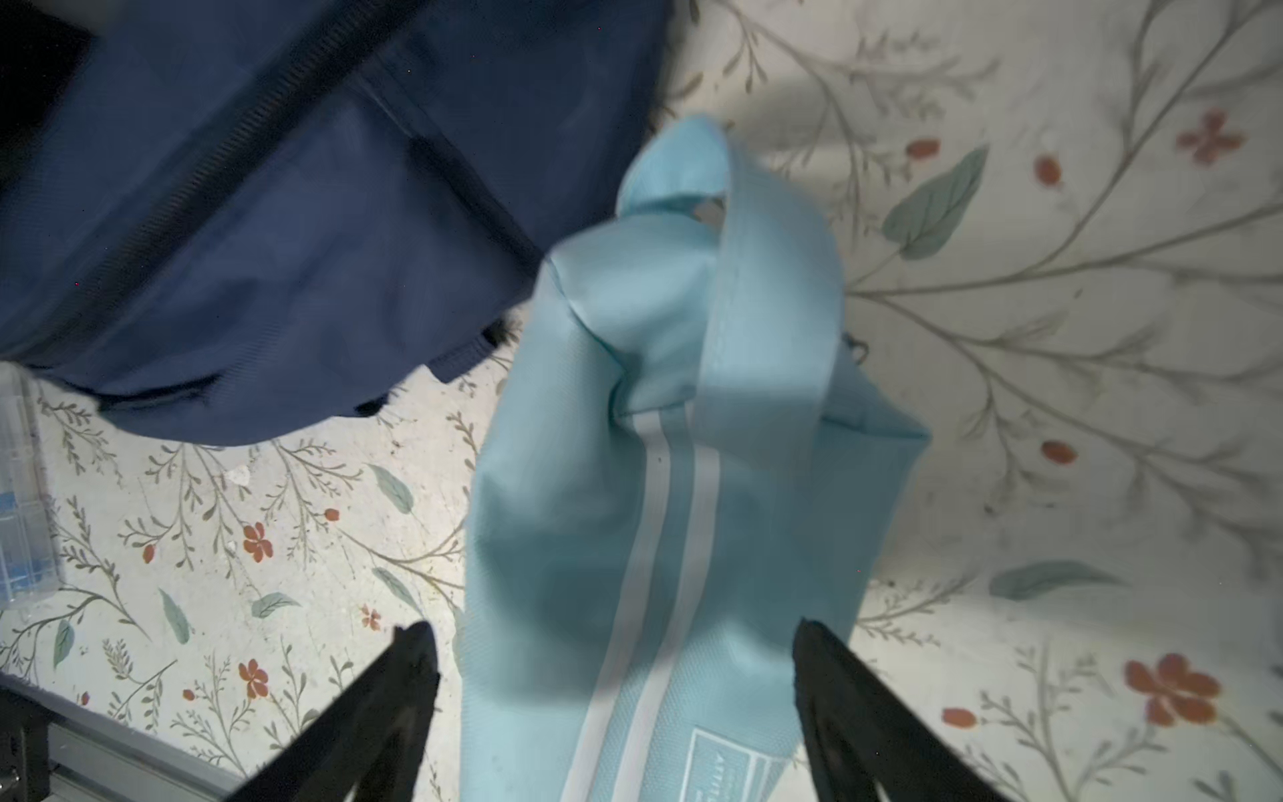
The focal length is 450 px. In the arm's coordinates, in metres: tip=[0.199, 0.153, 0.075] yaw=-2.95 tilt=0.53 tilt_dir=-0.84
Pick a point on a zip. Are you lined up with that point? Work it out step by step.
Zip: at (341, 40)
Spot straight below the gripper: (652, 570)
Error right in the picture ~ -0.068 m
Error up in the picture ~ 0.130 m
Picture right, in the arm's axes = (cos(yaw), sin(yaw)) = (cos(-2.95), sin(-2.95)) = (-0.982, -0.190)
Picture up, in the arm's axes = (-sin(yaw), cos(yaw)) = (0.190, -0.982)
Move = error right * picture right + error up * picture up = -0.068 * (-0.982, -0.190) + 0.130 * (0.190, -0.982) = (0.091, -0.115) m
Goal = tip + move = (0.199, 0.153) + (0.091, -0.115) = (0.290, 0.038) m
Distance to move = sqrt(0.091**2 + (-0.115)**2) = 0.147 m
Lined up (within 0.02 m)? 0.147 >= 0.02, so no
